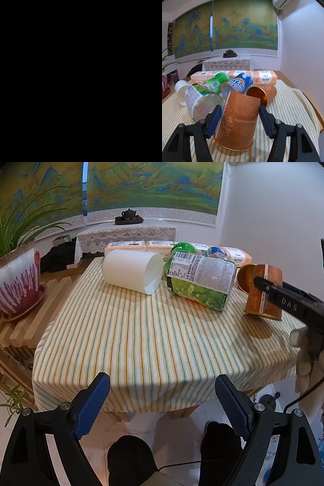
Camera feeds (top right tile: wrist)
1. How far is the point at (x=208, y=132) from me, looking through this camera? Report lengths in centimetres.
5.8 centimetres
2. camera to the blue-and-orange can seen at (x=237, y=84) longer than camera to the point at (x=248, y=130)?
yes
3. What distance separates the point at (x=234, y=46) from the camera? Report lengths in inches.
61.7 inches
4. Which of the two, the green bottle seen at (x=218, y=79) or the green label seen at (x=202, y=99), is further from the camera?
the green bottle
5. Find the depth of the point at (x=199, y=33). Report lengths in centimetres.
140.9 centimetres
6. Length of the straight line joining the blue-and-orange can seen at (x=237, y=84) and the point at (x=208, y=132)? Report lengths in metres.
0.179 metres
